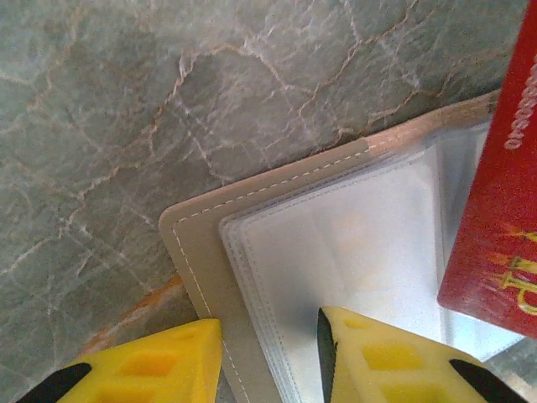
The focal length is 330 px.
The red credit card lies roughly 0.060 m from the fingertips.
